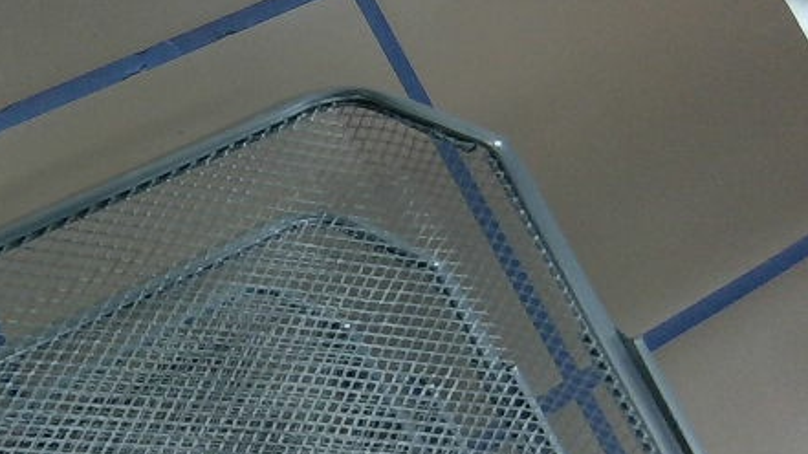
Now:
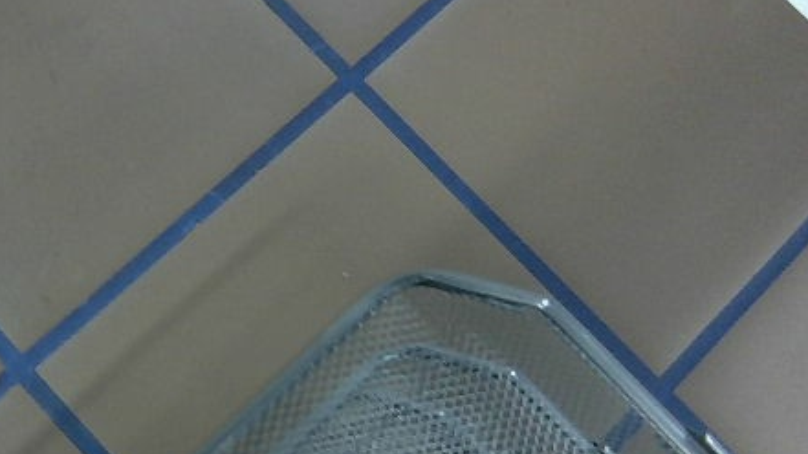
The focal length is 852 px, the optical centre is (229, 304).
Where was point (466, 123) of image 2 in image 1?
[456, 56]
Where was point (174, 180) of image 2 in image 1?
[133, 16]
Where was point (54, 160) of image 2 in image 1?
out of view
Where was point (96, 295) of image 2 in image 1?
[10, 108]
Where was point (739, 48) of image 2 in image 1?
[750, 71]
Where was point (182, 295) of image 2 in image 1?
[104, 137]
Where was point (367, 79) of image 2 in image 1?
out of view
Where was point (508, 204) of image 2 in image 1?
hidden
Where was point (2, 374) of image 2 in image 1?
out of view
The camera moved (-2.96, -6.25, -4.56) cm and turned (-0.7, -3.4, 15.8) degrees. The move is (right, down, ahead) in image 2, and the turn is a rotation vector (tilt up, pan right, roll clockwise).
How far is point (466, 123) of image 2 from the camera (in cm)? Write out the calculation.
Same point in image 1: (456, 56)
Lens distortion: small
Corrected for the turn = (456, 56) rotated by (0.7, 3.4, -15.8) degrees = (432, -20)
Disparity in y = -20 - 123 = -143 px
Pixels from centre = -20 - 304 = -324 px
Depth = (focal length * move down - pixels from centre * move ahead) / disparity = (852 * (-6.25) - (-324) * (-4.56)) / (-143) = (-5325 - 1477.44) / (-143) = -6802.44 / (-143) = 47.6 cm
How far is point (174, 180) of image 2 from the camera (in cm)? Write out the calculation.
Same point in image 1: (133, 16)
Lens distortion: small
Corrected for the turn = (133, 16) rotated by (0.7, 3.4, -15.8) degrees = (107, 37)
Disparity in y = 37 - 180 = -143 px
Pixels from centre = 37 - 304 = -267 px
Depth = (focal length * move down - pixels from centre * move ahead) / disparity = (852 * (-6.25) - (-267) * (-4.56)) / (-143) = (-5325 - 1217.52) / (-143) = -6542.52 / (-143) = 45.8 cm
